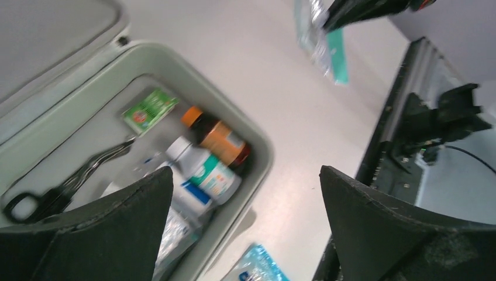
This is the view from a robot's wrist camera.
A ruler laid along the green packet would read about 6.4 centimetres.
To grasp the green packet, the gripper must open about 3.4 centimetres.
The distance from the amber bottle @ (220,141) to the green packet @ (149,110) is 10.1 centimetres.
